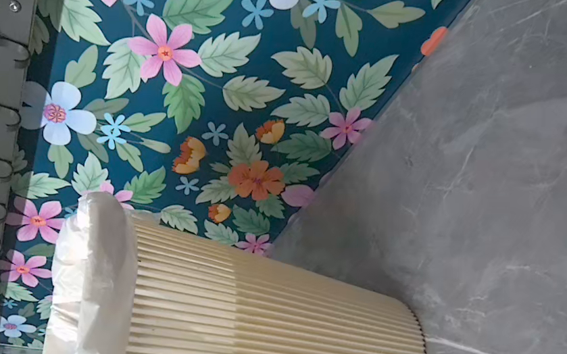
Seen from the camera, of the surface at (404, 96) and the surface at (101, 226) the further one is the surface at (404, 96).
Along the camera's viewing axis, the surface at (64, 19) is 45 centimeters out.
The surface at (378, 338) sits 38 centimeters from the camera.
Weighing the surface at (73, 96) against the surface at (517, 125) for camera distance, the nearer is the surface at (517, 125).
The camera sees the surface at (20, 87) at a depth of 44 centimeters.
